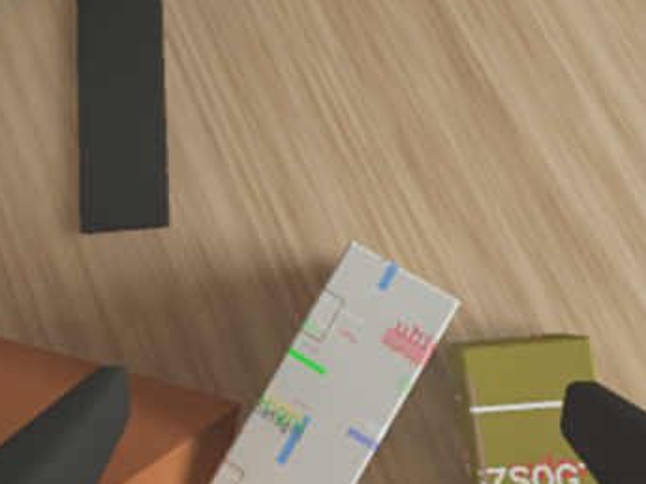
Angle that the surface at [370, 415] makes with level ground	0 degrees
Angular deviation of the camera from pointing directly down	9 degrees
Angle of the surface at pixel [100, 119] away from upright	90 degrees
